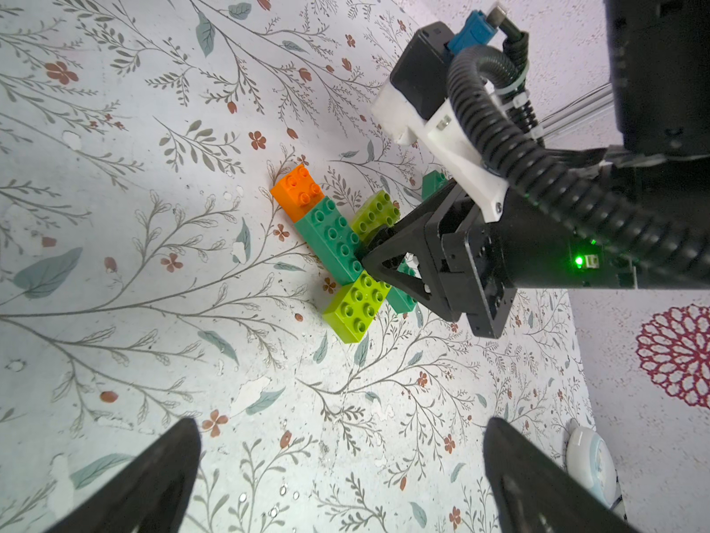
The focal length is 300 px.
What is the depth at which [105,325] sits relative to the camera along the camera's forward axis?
0.555 feet

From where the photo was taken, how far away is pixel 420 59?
0.474ft

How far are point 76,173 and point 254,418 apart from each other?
0.606ft

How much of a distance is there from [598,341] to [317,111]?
743mm

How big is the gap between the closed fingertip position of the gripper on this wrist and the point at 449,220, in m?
0.128

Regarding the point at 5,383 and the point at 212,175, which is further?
the point at 212,175

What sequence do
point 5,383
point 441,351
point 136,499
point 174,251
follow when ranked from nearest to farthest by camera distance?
point 136,499, point 5,383, point 174,251, point 441,351

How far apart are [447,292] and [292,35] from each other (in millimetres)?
300

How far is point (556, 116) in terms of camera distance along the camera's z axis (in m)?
0.780

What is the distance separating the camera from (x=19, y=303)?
0.149 metres

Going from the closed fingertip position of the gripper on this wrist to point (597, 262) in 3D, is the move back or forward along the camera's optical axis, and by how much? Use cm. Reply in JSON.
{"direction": "forward", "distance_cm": 3.9}

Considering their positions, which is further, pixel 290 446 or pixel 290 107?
pixel 290 107

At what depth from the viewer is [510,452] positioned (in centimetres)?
8.1

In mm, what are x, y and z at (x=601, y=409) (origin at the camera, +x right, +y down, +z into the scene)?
(524, 285, 652)

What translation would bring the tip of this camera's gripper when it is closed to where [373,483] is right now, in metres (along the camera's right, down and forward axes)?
(0.019, 0.125, 0.162)

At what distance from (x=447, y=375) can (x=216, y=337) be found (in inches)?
10.19

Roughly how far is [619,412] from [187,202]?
33.50 inches

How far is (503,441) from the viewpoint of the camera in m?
0.085

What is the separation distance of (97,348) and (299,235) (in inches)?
6.07

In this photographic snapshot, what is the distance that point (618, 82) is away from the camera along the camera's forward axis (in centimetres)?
10.9

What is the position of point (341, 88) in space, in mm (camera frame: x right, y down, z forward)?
(-16, -190, 336)

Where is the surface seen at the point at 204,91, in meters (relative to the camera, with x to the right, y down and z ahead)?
(-0.121, -0.132, 0.235)

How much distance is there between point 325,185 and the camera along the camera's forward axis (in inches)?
11.50

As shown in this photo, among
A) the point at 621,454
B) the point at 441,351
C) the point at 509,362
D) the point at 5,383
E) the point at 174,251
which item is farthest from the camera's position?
the point at 621,454

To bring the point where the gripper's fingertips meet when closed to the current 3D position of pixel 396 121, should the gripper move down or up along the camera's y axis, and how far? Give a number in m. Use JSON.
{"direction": "up", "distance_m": 0.120}

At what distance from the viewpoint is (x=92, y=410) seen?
0.158m

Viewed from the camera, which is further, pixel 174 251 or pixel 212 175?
pixel 212 175
